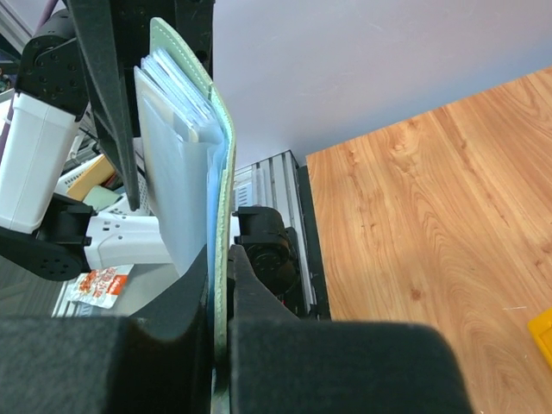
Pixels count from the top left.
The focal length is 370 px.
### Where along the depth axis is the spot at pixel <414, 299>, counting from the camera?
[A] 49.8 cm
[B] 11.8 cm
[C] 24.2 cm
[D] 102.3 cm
A

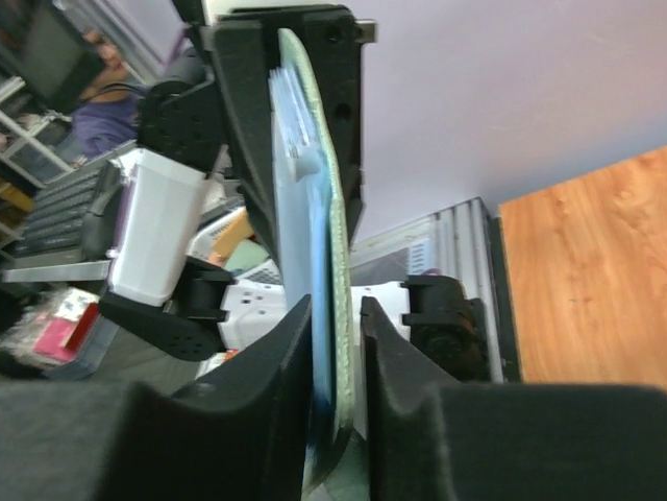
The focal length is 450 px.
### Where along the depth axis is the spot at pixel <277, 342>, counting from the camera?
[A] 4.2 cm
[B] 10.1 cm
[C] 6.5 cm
B

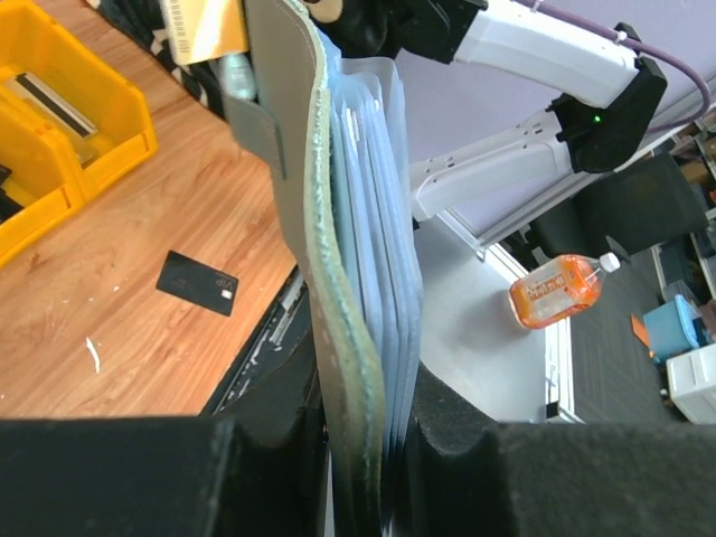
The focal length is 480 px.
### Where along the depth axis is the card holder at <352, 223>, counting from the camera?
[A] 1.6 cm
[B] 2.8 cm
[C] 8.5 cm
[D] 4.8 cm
C

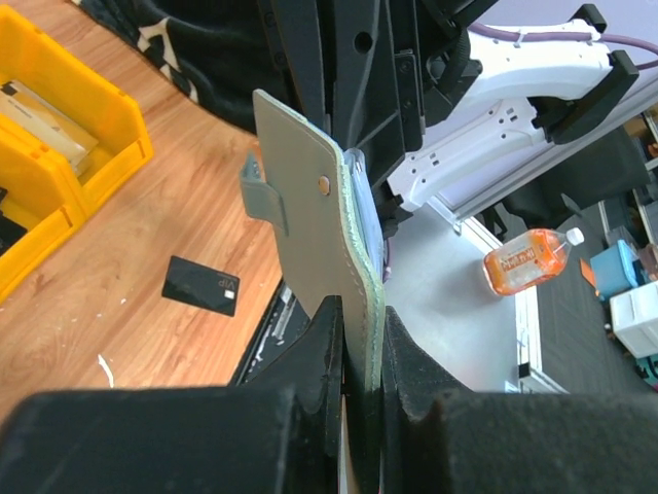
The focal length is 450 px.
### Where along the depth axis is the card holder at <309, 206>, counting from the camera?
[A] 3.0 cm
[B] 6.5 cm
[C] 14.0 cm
C

